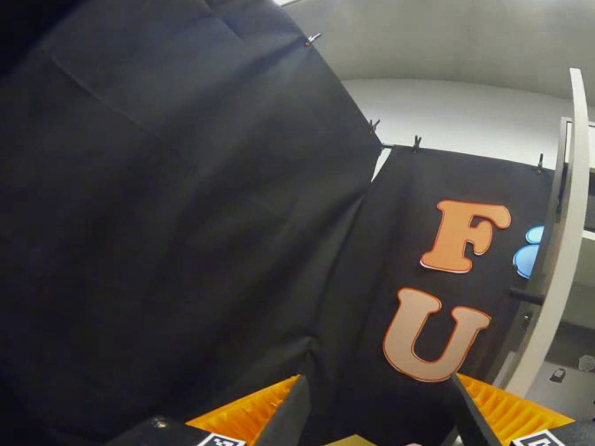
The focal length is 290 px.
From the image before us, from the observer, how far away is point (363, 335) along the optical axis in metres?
0.839

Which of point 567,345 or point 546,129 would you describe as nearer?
point 567,345

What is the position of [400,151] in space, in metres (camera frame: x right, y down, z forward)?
(0.419, -0.351, 1.107)

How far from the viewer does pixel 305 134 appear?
0.791 m

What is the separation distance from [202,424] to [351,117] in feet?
3.416

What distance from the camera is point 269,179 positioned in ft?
2.325

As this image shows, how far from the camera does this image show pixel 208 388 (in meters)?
0.572

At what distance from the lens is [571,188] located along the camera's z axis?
133 millimetres

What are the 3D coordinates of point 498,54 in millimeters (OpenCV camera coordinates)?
(1295, -1470, 1315)

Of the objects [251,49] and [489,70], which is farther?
[489,70]

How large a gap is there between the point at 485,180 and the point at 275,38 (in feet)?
2.767

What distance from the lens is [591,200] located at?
0.336m

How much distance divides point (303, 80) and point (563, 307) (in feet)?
2.797

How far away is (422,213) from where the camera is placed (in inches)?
35.07

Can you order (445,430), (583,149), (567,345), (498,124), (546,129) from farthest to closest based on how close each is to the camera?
1. (498,124)
2. (546,129)
3. (445,430)
4. (567,345)
5. (583,149)

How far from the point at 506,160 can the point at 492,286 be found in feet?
1.704

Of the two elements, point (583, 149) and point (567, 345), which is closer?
point (583, 149)

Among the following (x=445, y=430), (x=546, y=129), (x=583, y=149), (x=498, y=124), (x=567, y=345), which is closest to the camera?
(x=583, y=149)

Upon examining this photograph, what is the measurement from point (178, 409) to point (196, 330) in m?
0.252

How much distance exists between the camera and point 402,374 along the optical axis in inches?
27.60

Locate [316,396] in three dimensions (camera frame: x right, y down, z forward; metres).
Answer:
(0.019, 0.655, 0.787)

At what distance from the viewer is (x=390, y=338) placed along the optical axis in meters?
0.767

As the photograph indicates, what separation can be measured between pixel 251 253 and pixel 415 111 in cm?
194.3
